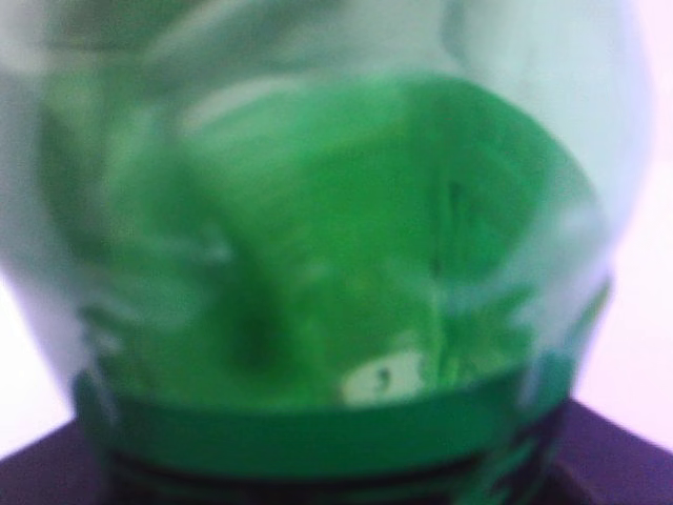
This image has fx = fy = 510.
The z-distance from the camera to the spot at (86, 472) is 6.1 centimetres.
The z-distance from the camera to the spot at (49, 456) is 6.5 centimetres.
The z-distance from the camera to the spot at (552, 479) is 5.8 centimetres.
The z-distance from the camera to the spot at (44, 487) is 5.8 centimetres.
